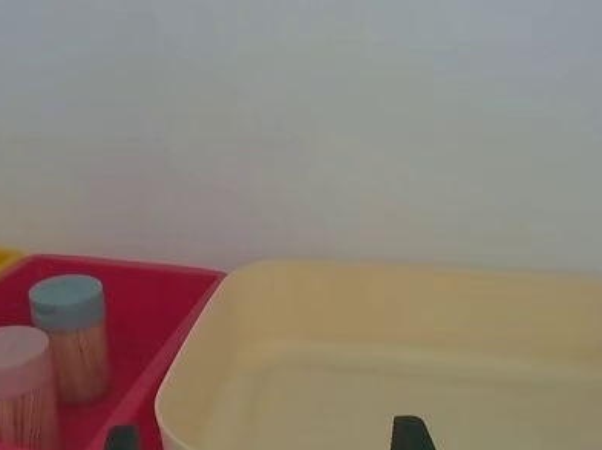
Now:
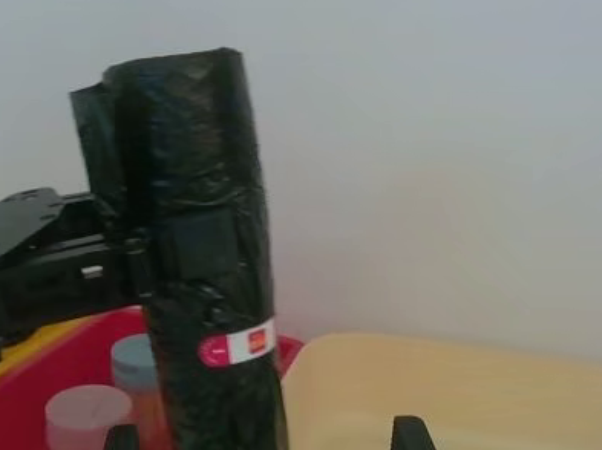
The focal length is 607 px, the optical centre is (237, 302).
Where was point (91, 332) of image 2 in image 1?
[8, 278]
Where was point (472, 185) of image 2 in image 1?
[383, 102]
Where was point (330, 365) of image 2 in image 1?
[255, 291]
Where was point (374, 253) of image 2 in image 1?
[293, 178]
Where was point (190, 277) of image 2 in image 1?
moved
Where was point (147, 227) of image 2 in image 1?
moved
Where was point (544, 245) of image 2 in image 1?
[456, 157]
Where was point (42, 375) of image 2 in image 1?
out of view
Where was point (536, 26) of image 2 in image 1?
out of view
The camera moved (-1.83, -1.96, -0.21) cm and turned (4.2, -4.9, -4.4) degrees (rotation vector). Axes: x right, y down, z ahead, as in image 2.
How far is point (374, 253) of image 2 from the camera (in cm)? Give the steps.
Same point in image 1: (293, 178)
Lens distortion: small
Without the rotation = (293, 178) rotated by (-4.2, 4.9, 4.4) degrees = (353, 229)
Disparity in y = 229 - 253 = -24 px
Pixels from centre = 229 - 302 = -73 px
Depth = (focal length * move down - pixels from centre * move ahead) / disparity = (607 * (-1.96) - (-73) * (-0.21)) / (-24) = (-1189.72 - 15.33) / (-24) = -1205.05 / (-24) = 50.2 cm
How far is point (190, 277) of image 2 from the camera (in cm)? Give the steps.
Same point in image 1: it moved, so can't triangulate
Depth by eye: about 17.8 cm
